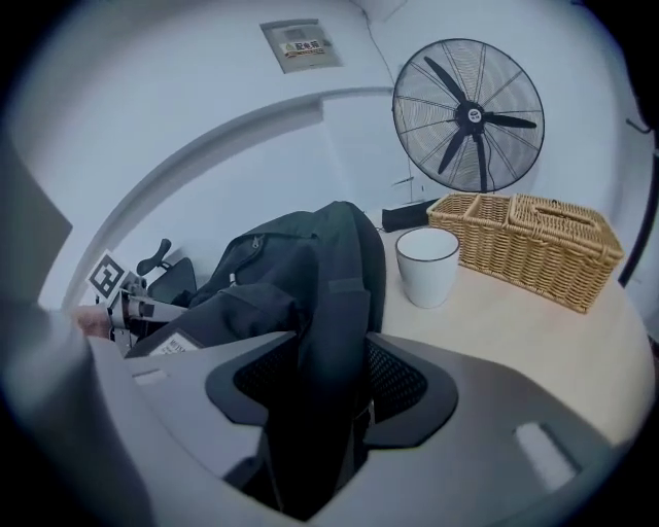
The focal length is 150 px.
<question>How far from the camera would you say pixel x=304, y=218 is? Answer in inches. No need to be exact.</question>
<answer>It's about 14 inches away.</answer>
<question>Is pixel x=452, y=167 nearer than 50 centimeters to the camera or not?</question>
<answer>no</answer>
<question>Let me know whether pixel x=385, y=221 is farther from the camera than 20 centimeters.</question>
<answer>yes</answer>
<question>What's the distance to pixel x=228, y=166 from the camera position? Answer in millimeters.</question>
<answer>Around 811 millimeters.</answer>
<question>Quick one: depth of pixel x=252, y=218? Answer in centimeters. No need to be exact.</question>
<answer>Its depth is about 99 centimeters.</answer>
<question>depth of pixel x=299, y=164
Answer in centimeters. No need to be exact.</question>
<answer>The camera is 98 centimeters from pixel x=299, y=164.</answer>
